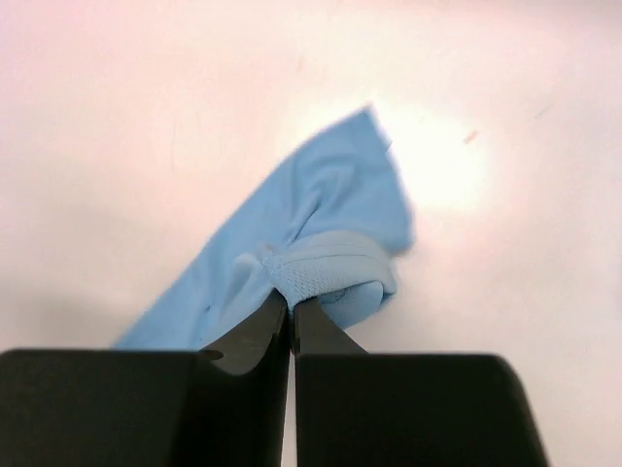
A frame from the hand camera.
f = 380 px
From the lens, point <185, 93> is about 48 centimetres away.
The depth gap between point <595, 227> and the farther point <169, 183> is 10 centimetres.
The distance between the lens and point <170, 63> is 48 centimetres.
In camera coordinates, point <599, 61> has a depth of 38 centimetres.
